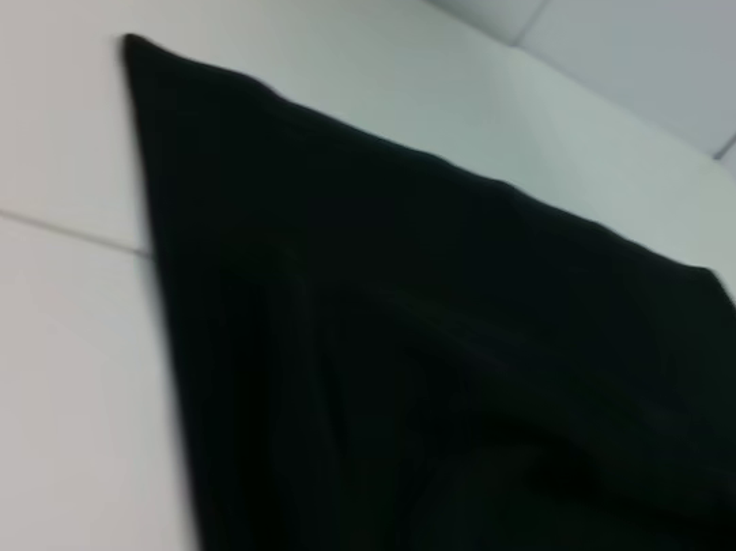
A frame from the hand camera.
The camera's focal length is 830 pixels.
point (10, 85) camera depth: 359 mm.
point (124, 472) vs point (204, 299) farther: Point (204, 299).
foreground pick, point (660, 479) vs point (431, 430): Point (431, 430).
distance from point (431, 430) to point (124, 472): 132 mm.
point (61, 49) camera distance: 403 mm.
